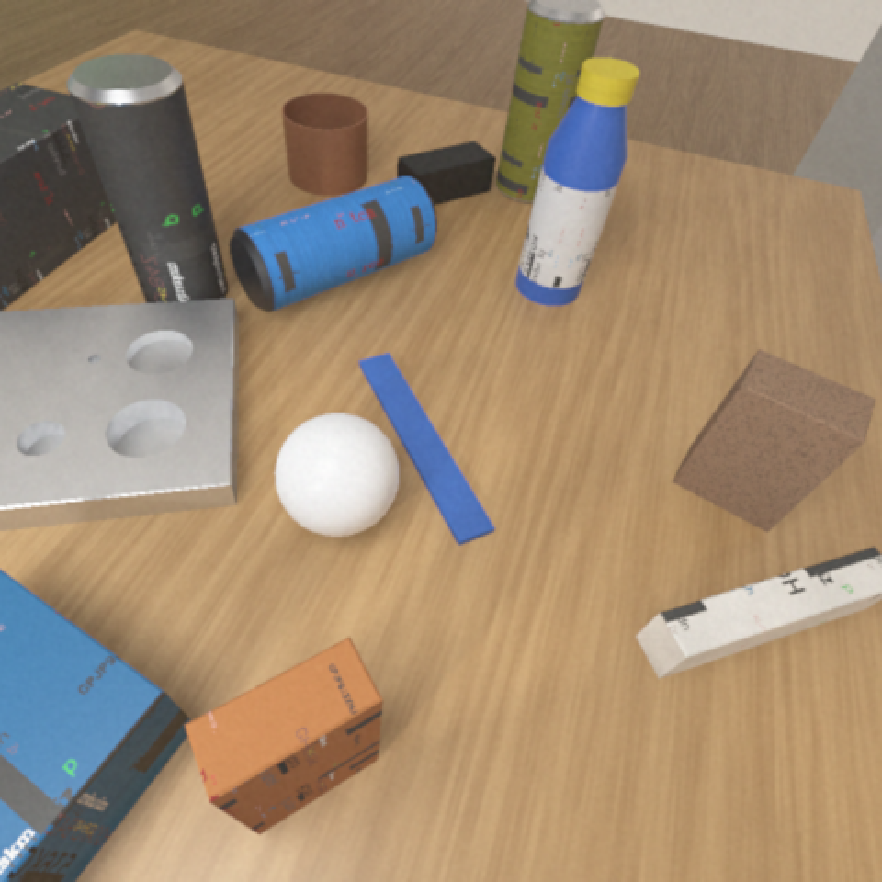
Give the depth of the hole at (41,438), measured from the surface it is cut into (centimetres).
~1.0 centimeters.
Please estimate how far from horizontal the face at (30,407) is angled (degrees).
~0 degrees.
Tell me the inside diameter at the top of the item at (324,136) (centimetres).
~6.5 centimeters.
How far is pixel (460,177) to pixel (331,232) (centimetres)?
~16.3 centimeters.
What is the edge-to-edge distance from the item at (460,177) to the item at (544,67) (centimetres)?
~0.5 centimeters.
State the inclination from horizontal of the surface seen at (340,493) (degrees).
~52 degrees.
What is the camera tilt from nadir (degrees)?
~39 degrees.
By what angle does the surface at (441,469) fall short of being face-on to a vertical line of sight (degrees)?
~0 degrees.
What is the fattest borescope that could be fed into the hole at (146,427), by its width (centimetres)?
~3.8 centimeters.
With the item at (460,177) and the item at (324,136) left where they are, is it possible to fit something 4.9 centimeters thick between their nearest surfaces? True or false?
False.
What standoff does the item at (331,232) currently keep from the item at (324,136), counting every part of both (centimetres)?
~6.3 centimeters.
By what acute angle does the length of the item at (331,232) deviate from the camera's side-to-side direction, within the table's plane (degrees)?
~39 degrees.
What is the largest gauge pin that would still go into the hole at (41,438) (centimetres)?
~2.2 centimeters.
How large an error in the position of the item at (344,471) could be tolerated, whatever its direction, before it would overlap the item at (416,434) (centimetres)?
~2.3 centimeters.
